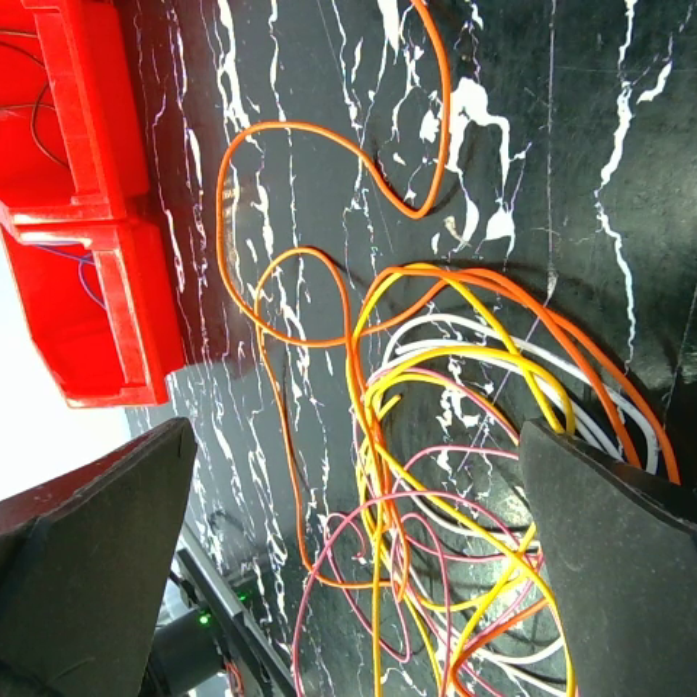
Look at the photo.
To line the gripper up with the red bin at pixel <82, 218>, it needs to move 156mm to the left.
Ignoring sideways offset, the red bin at pixel <82, 218> is ahead of the fingertips along the gripper's axis by 184mm.
